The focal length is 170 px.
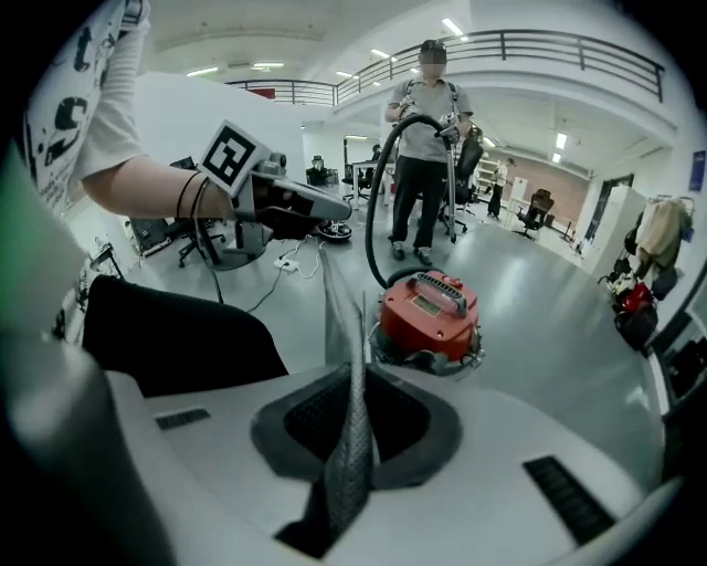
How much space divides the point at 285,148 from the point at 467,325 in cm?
463.2

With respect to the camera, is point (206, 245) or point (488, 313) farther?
point (206, 245)

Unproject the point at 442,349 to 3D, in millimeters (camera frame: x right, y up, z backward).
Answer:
(159, -132, -287)

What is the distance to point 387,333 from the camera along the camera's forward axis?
35.9 cm

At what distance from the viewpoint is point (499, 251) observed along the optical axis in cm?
157.6

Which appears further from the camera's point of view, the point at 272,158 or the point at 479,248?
the point at 479,248

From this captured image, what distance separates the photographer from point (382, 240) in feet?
5.52

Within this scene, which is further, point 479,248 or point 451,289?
point 479,248

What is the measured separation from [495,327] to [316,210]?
107.1 cm

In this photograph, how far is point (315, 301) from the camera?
0.98 m

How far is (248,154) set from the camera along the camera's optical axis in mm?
133

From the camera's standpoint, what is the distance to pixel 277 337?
779mm

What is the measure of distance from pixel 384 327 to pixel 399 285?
0.11m

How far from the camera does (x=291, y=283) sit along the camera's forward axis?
1122 millimetres

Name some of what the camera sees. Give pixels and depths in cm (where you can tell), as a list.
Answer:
- vacuum cleaner (426, 315): 32.3 cm
- person (424, 145)
- mesh fabric (355, 415)

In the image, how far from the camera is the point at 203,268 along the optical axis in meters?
1.32

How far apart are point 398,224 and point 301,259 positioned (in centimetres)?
86.4

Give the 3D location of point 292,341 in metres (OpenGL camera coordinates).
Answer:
(-0.333, -0.298, -0.770)
